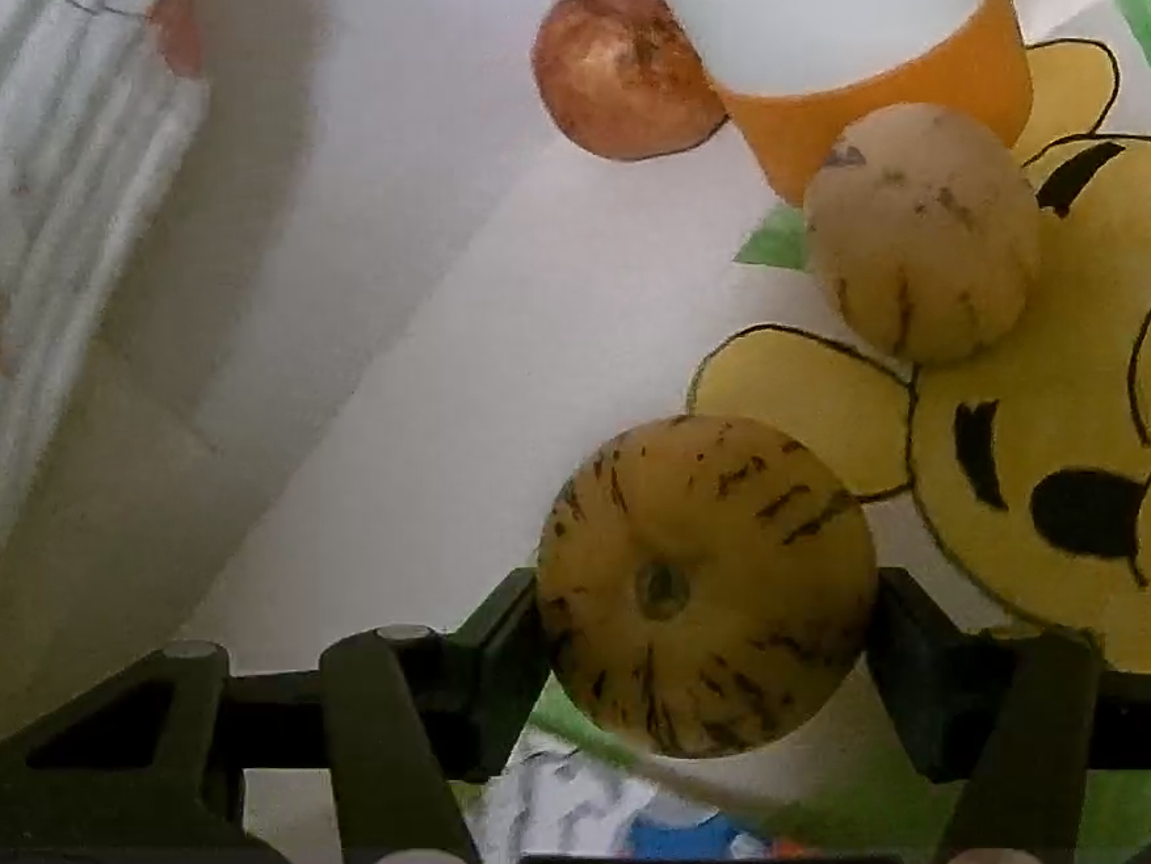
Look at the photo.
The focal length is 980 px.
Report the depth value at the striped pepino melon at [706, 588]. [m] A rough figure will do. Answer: About 0.12 metres
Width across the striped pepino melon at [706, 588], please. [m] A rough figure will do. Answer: About 0.04 metres
